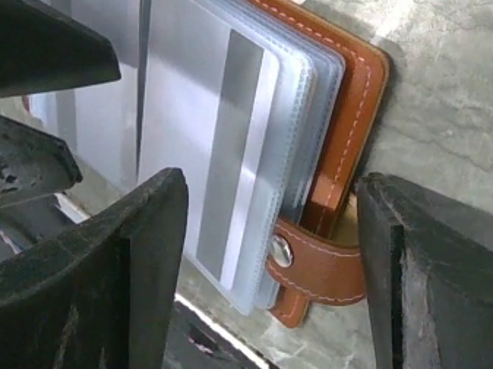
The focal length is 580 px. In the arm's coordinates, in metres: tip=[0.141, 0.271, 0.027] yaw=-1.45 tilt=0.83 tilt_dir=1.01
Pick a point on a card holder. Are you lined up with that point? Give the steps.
Card holder: pixel (319, 271)
Where the gripper would land, going straight down: (287, 174)
Offset right in the picture ≈ 0.011 m
Offset up in the picture ≈ -0.027 m
Picture right, in the arm's axes = (cos(yaw), sin(yaw)) = (cos(-1.45), sin(-1.45)) = (0.121, -0.993)
Picture up, in the arm's axes = (-sin(yaw), cos(yaw)) = (0.993, 0.121)
Move = offset right · picture right + offset up · picture up = 0.011 · (0.121, -0.993) + (-0.027) · (0.993, 0.121) = (-0.025, -0.014) m
Goal = tip + move = (0.141, 0.271) + (-0.025, -0.014) = (0.116, 0.257) m
Length of the move = √((-0.025)² + (-0.014)²) = 0.029 m
Lined up (within 0.02 m)? 0.029 ≥ 0.02, so no
